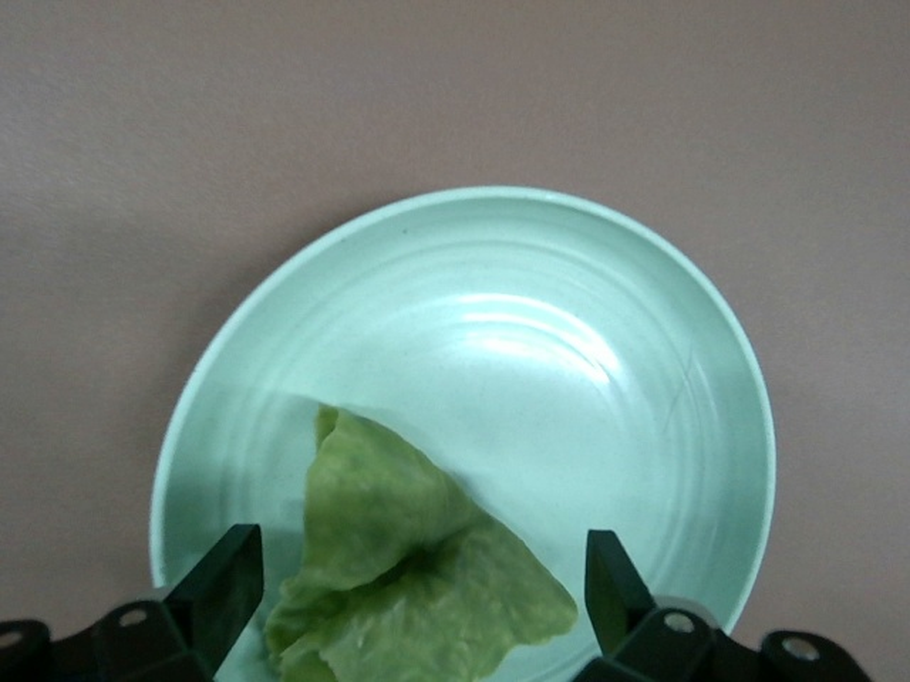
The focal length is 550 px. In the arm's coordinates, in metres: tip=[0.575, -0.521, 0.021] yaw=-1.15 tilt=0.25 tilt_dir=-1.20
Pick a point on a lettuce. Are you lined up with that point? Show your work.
Lettuce: at (414, 570)
Going straight down, the gripper lands at: (424, 555)
Error right in the picture ≈ -0.005 m
Error up in the picture ≈ -0.001 m
Picture right, in the arm's axes = (cos(yaw), sin(yaw)) = (cos(-1.15), sin(-1.15)) = (0.408, -0.913)
Picture up, in the arm's axes = (-sin(yaw), cos(yaw)) = (0.913, 0.408)
Move = error right · picture right + error up · picture up = -0.005 · (0.408, -0.913) + (-0.001) · (0.913, 0.408) = (-0.003, 0.004) m
Goal = tip + move = (0.575, -0.521) + (-0.003, 0.004) = (0.572, -0.517) m
Distance to move = √((-0.003)² + 0.004²) = 0.005 m
Lined up (within 0.02 m)? 0.005 < 0.02, so yes
